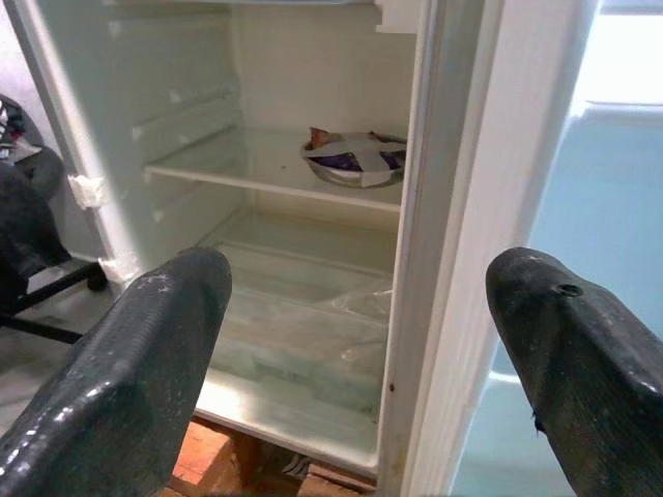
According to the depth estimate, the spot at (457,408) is thirty-four centimetres from the camera.
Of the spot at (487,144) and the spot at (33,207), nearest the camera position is the spot at (487,144).
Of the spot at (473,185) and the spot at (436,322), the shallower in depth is the spot at (473,185).
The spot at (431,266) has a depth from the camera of thirty-five centimetres.
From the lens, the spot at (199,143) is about sixty-nine centimetres away.
